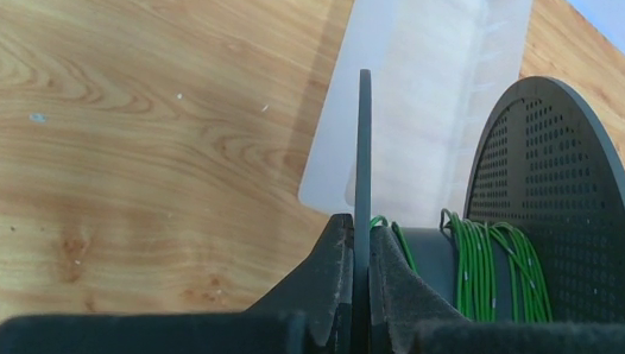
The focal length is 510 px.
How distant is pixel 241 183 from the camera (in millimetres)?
374

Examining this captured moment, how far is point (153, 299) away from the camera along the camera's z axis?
0.337 metres

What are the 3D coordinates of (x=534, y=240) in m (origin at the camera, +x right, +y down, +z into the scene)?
(0.074, 0.021, 0.166)

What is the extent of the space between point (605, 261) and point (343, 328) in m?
0.083

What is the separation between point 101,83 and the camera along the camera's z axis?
0.323 meters

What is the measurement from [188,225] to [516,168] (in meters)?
0.232

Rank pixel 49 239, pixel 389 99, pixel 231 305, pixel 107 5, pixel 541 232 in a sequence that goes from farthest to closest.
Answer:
pixel 389 99 → pixel 231 305 → pixel 107 5 → pixel 49 239 → pixel 541 232

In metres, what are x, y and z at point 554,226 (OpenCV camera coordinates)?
(0.075, 0.015, 0.152)

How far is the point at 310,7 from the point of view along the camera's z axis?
0.412 metres

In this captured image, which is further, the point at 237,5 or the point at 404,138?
the point at 404,138

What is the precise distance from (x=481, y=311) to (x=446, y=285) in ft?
0.044

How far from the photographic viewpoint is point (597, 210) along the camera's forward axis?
0.420ft

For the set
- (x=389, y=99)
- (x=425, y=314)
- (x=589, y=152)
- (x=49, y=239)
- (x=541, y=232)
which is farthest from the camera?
(x=389, y=99)

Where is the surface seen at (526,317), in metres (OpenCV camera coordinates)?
(0.066, 0.043, 0.152)

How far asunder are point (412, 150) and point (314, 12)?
154 mm

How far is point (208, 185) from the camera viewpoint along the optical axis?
0.360 meters

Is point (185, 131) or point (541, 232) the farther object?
point (185, 131)

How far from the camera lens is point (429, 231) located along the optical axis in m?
0.187

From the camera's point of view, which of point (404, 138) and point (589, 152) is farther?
point (404, 138)

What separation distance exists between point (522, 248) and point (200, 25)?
0.900 ft

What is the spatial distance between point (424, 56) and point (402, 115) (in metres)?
0.068

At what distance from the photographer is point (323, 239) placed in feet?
0.418

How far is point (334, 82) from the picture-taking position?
418 mm
